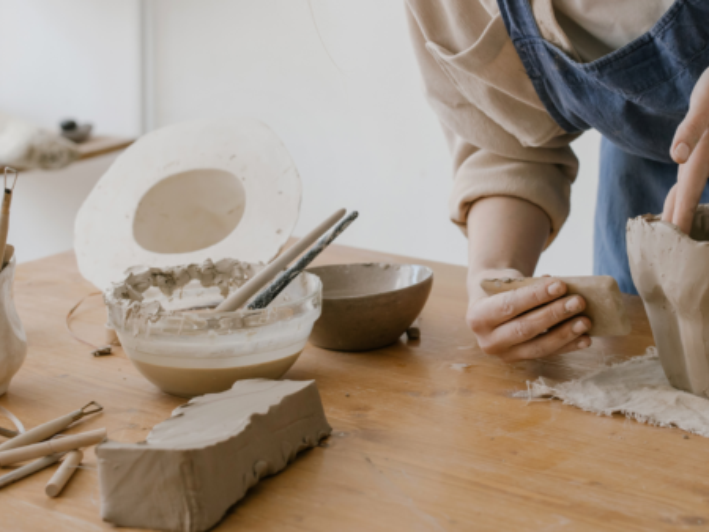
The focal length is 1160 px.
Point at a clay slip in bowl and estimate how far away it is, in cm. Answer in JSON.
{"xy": [208, 336], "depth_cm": 98.2}
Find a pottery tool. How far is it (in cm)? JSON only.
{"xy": [276, 266], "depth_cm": 108.4}
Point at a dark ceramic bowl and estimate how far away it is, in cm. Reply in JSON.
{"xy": [369, 304], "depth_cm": 110.3}
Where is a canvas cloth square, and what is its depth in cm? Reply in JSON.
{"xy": [687, 408], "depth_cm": 98.5}
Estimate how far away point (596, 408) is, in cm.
98.2
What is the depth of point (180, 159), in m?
1.295
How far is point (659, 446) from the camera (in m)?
0.919
